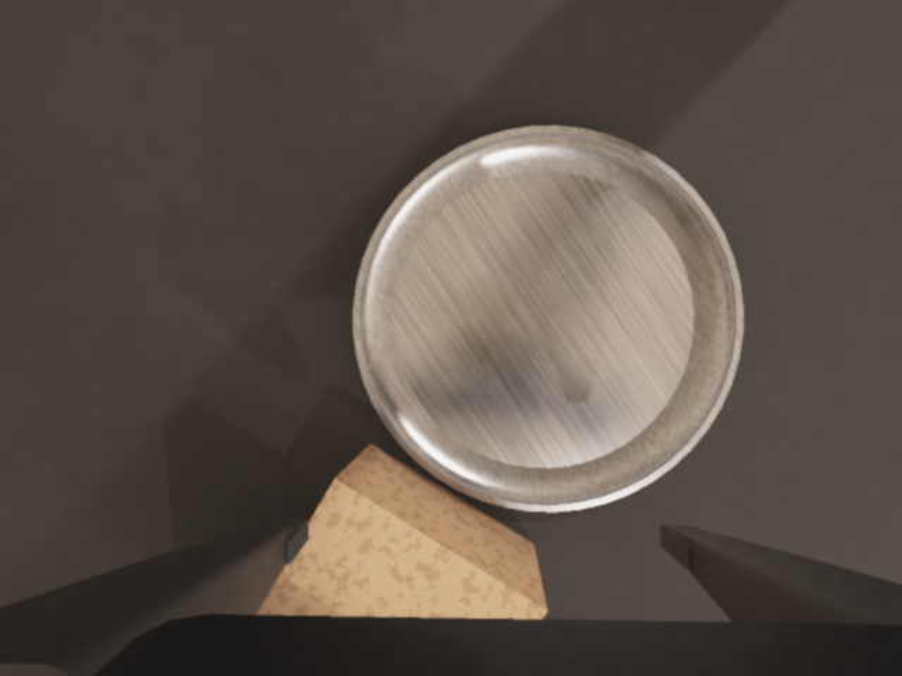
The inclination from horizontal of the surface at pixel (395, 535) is 0°.
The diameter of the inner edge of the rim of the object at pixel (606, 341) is 14cm.
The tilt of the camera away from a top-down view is 4°.
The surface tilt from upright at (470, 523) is 0°.
